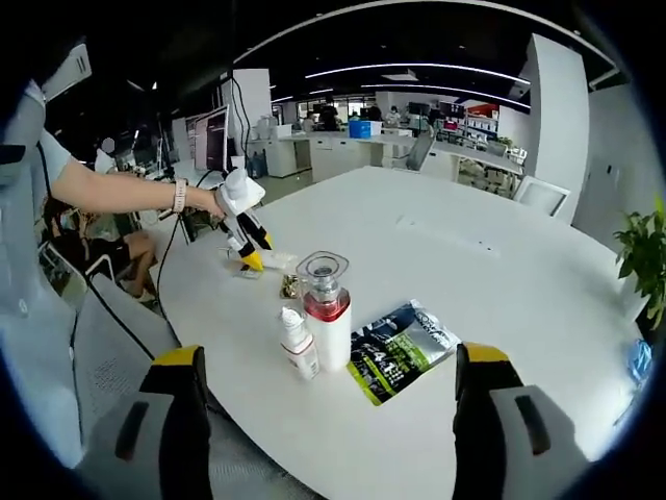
the point at [215, 384] z-depth: 0.230 meters
viewer distance to the point at [430, 239]: 0.506 meters
the point at [240, 284] depth value: 0.407 meters
